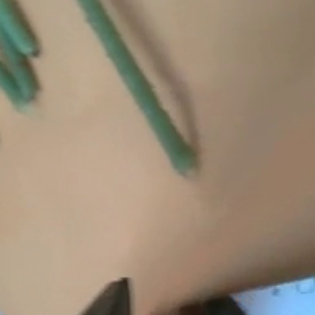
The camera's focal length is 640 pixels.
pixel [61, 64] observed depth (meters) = 0.188
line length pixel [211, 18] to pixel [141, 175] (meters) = 0.057
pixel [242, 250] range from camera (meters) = 0.166
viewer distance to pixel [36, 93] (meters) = 0.201
